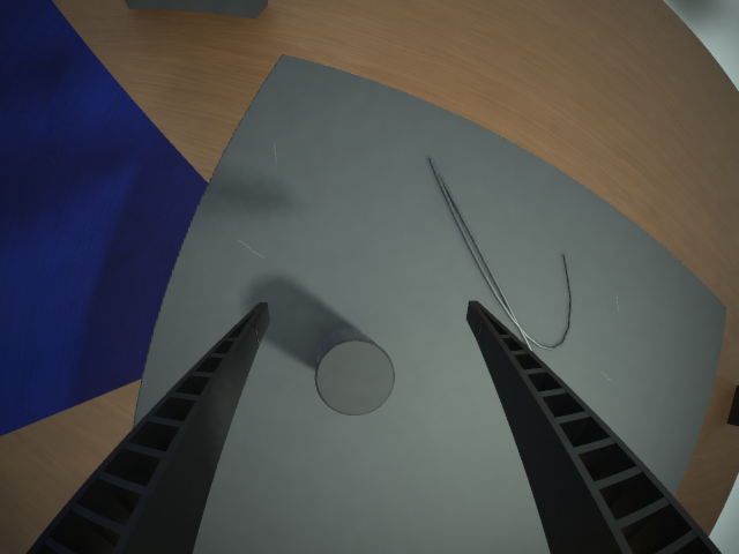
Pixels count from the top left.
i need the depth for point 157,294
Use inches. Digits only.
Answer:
32.7
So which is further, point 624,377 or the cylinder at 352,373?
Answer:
point 624,377
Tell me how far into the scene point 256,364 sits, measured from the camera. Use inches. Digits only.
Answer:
9.2
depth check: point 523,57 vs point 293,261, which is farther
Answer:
point 523,57
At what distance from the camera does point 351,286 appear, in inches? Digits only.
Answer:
9.7
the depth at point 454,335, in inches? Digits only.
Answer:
10.1
